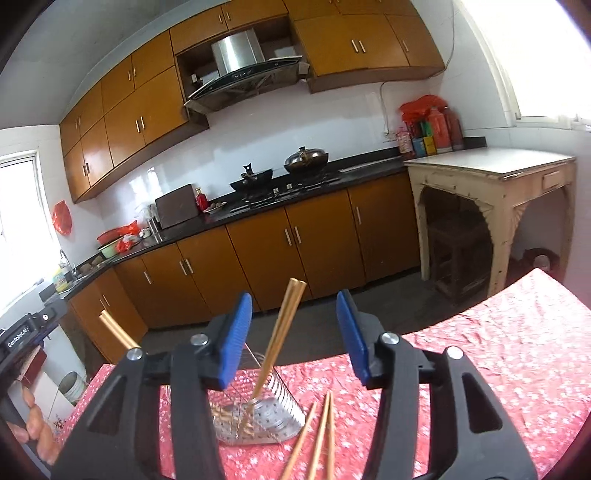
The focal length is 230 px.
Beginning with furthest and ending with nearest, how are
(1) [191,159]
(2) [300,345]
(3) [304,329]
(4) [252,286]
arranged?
(1) [191,159]
(4) [252,286]
(3) [304,329]
(2) [300,345]

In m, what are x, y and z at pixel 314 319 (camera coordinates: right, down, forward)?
(0.126, 0.500, 1.380)

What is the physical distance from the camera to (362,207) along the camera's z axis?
1291 mm

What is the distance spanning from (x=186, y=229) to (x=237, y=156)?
0.724 m

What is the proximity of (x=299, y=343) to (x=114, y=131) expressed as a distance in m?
2.128

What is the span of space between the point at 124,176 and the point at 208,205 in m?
1.061

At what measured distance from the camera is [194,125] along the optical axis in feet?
4.663

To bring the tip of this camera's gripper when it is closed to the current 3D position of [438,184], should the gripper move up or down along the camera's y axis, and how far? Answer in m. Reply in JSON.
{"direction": "up", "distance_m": 0.298}

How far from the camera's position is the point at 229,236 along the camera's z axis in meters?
1.353

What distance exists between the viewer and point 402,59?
111.2cm

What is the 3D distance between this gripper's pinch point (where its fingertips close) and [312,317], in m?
1.363

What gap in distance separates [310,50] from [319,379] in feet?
5.600

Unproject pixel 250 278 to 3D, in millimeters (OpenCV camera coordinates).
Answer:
(-285, 246, 1449)

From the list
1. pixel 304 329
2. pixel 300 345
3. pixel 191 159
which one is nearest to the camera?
pixel 300 345

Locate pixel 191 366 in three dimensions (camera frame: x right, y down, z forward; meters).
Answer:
(-0.035, 0.042, 0.062)

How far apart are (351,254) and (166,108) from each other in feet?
5.443

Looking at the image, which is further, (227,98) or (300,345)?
(227,98)

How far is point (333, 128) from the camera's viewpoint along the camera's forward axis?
165.0 cm

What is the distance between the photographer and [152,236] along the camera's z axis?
176.1 cm

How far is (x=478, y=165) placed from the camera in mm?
603

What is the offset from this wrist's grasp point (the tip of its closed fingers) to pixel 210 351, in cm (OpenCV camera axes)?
(-3.2, 0.5, -5.6)

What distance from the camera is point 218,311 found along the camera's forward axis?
1548 mm

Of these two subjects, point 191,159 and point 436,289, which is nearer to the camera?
point 436,289

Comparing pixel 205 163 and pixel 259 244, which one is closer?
pixel 259 244

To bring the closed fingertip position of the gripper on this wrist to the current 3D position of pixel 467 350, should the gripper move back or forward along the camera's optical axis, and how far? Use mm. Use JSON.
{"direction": "forward", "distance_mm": 128}

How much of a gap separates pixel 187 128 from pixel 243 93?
0.490 m

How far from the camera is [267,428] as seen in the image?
0.207m
